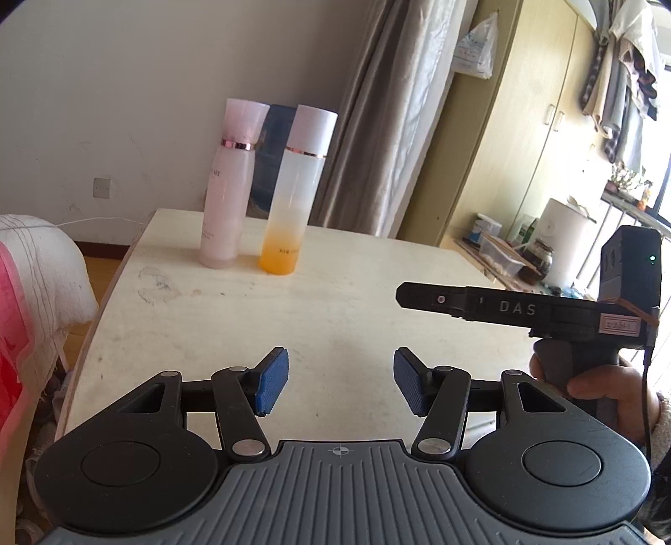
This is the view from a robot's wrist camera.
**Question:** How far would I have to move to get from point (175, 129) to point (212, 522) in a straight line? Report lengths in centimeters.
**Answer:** 128.6 centimeters.

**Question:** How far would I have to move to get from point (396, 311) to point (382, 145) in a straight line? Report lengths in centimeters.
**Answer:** 57.8 centimeters.

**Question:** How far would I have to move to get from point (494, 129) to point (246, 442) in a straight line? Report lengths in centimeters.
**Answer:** 113.1 centimeters.

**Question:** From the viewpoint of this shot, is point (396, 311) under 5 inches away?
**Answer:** No.

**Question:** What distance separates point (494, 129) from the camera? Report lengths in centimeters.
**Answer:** 88.6 centimeters.

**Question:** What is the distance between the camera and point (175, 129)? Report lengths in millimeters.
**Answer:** 977 millimeters.

